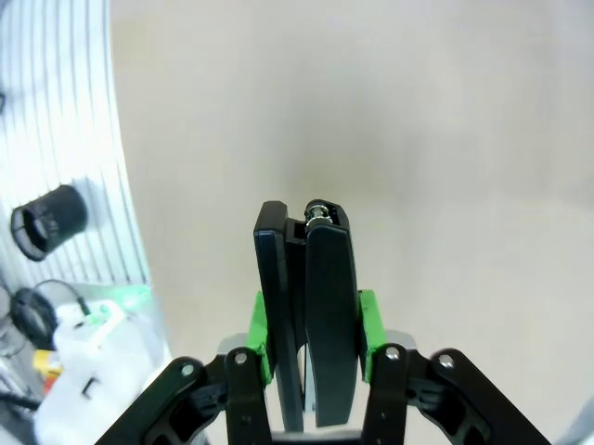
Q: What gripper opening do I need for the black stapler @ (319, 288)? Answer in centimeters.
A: approx. 3.3 cm
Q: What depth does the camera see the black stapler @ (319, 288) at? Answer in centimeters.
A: approx. 11.7 cm
